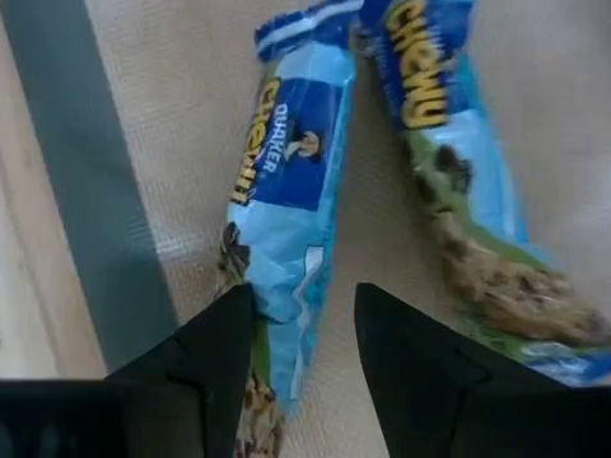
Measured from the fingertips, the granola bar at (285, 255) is 0.7 in away.
